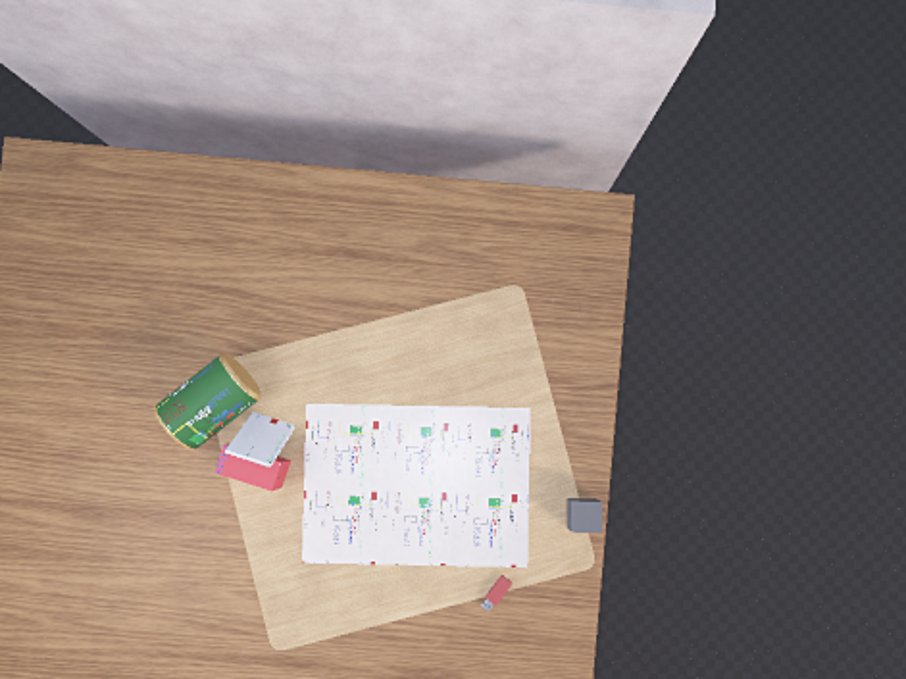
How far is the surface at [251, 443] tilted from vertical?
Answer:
41°
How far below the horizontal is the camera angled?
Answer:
83°
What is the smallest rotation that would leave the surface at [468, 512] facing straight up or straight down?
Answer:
0°
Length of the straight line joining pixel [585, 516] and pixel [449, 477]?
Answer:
184 millimetres
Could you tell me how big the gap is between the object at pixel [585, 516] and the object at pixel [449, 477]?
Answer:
51 millimetres
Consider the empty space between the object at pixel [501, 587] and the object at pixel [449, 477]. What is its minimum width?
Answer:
10 millimetres
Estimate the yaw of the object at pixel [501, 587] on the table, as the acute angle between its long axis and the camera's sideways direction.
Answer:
53°
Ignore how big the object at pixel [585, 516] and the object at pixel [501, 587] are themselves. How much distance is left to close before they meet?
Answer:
101 millimetres
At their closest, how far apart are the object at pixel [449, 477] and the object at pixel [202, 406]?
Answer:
59 millimetres
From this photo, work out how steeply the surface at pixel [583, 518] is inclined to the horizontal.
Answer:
0°
